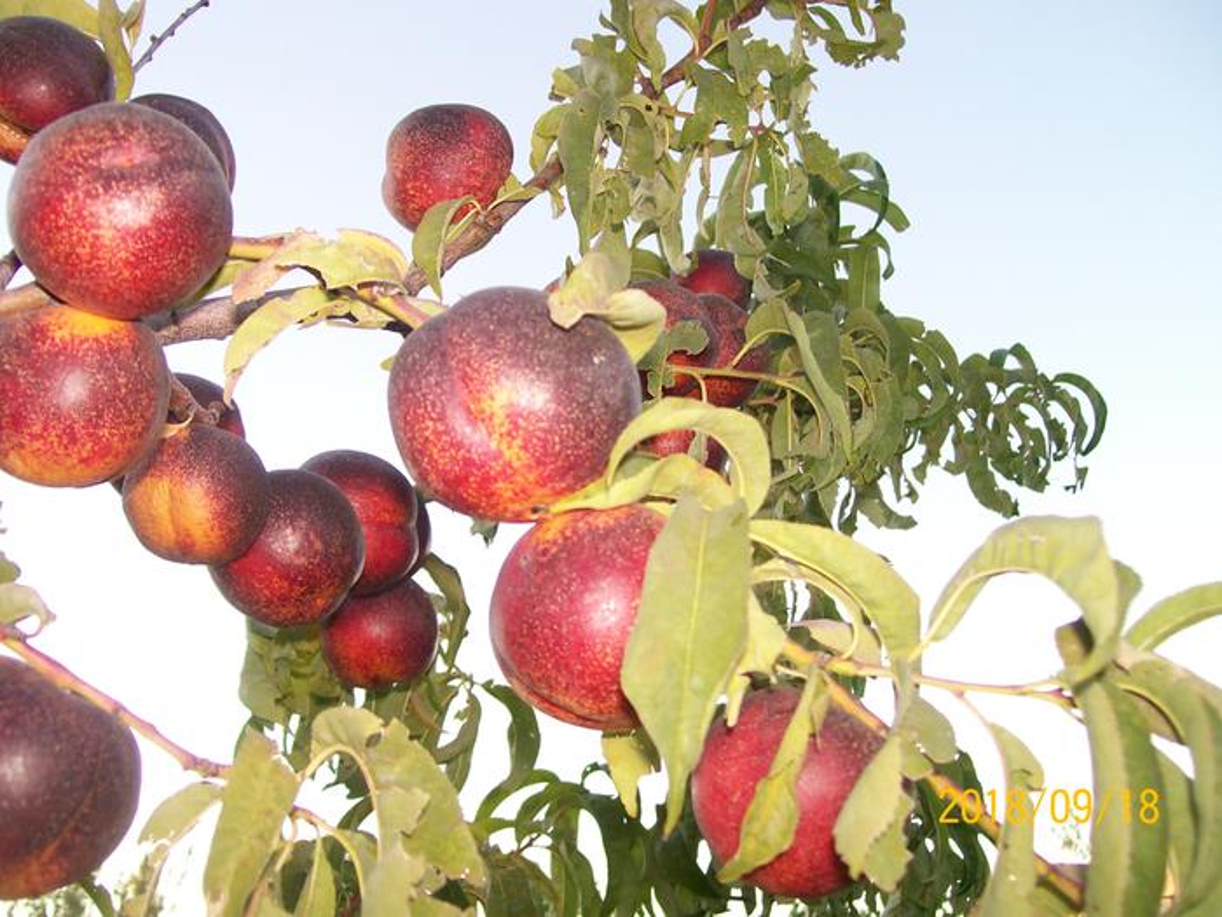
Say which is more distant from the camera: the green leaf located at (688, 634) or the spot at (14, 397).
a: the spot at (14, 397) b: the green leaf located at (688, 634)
a
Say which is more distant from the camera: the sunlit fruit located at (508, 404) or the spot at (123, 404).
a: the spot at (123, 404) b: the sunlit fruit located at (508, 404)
a
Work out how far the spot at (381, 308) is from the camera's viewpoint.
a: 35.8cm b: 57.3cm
b
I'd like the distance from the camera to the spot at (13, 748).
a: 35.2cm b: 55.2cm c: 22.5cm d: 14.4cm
b
